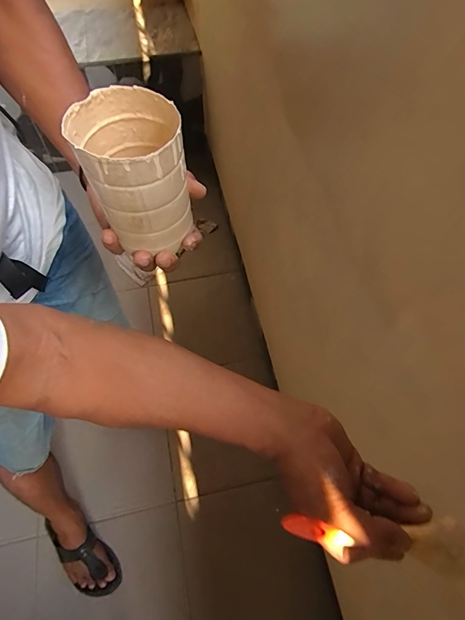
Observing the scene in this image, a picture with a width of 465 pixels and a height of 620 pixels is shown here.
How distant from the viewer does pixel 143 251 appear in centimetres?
35.9

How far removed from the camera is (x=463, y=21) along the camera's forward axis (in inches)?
13.66

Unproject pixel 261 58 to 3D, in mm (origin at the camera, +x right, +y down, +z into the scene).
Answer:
(60, -518, 749)

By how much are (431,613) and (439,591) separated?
3.6 centimetres

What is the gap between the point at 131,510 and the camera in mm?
1061

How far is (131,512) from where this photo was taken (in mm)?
1059

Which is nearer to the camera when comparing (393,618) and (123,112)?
(123,112)

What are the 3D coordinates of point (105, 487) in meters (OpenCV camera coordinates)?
(-0.378, 0.527, 1.080)

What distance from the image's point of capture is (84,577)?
37.42 inches

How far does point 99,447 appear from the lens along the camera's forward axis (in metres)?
1.13

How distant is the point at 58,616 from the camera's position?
3.271ft

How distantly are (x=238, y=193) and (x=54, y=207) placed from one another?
74.1cm

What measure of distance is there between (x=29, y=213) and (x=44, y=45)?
21.1 cm

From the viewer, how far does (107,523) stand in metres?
1.03

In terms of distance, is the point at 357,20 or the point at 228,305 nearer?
the point at 357,20

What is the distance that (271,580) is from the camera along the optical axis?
0.96 metres

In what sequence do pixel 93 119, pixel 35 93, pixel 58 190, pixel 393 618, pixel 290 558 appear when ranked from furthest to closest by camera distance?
pixel 290 558 > pixel 393 618 > pixel 58 190 > pixel 35 93 > pixel 93 119

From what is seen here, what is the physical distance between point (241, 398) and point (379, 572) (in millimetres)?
586

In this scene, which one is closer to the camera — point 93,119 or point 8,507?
point 93,119

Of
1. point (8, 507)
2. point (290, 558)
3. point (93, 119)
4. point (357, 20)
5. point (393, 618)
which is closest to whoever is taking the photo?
point (93, 119)

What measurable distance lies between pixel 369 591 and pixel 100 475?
2.547 ft

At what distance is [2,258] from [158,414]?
26.6 centimetres

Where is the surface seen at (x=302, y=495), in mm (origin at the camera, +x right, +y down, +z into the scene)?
(60, 159, 311)
